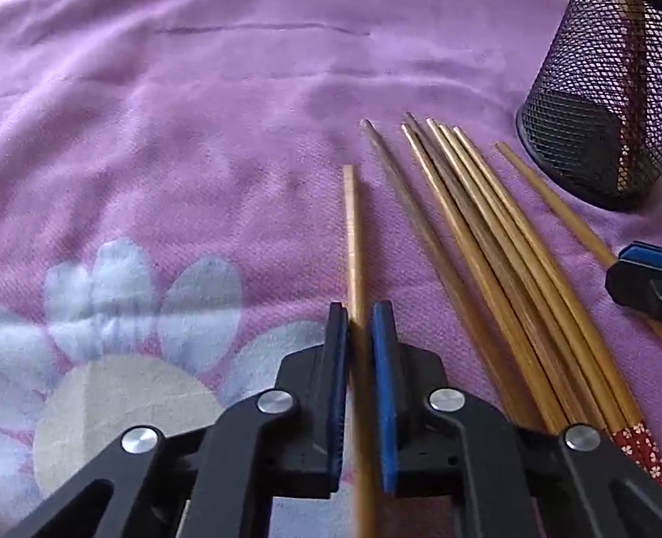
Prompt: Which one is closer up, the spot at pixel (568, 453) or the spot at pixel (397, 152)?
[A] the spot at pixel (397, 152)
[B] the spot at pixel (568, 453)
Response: [B]

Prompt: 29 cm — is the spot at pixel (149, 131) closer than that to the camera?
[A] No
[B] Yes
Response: [B]

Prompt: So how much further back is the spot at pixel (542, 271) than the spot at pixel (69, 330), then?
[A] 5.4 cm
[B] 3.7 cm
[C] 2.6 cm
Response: [C]

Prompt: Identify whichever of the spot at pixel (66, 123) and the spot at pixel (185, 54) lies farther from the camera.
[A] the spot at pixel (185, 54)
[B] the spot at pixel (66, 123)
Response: [A]

